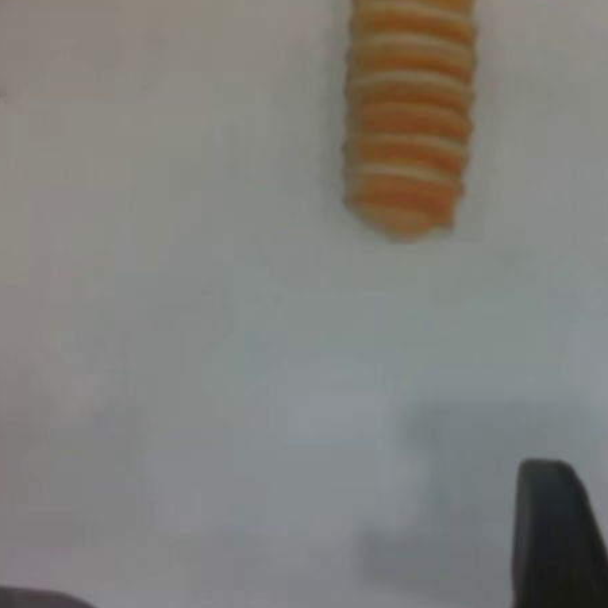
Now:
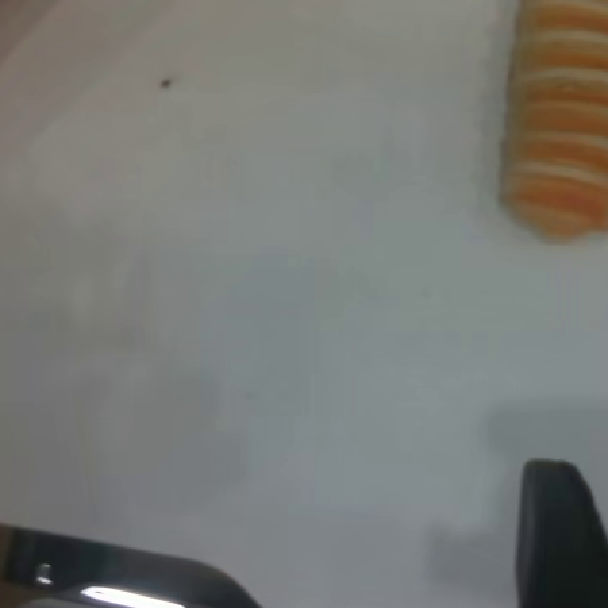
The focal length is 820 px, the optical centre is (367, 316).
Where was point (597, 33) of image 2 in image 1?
[426, 35]
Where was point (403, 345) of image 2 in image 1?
[261, 352]
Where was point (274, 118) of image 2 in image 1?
[112, 128]
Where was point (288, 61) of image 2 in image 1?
[122, 70]
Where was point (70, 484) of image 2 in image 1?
out of view
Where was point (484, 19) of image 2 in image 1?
[320, 23]
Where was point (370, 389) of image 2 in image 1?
[230, 400]
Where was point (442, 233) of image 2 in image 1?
[293, 237]
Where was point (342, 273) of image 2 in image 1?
[194, 284]
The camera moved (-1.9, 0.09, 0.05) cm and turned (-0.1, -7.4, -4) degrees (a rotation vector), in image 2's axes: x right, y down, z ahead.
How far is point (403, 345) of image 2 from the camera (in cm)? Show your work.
Same point in image 1: (261, 352)
Lens distortion: small
Without the rotation = (261, 352) rotated by (0.1, 7.4, 4) degrees = (365, 347)
Parallax in x = 365 - 403 = -38 px
Pixels from centre = 365 - 367 = -2 px
Depth = (focal length · move right - pixels from centre · move ahead) / parallax = (820 · (-1.9) - (-2) · 0.05) / (-38) = (-1558 - (-0.1)) / (-38) = -1557.9 / (-38) = 41.0 cm
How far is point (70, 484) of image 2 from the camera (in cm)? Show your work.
Same point in image 1: out of view, so can't triangulate
Depth ≈ 42.2 cm
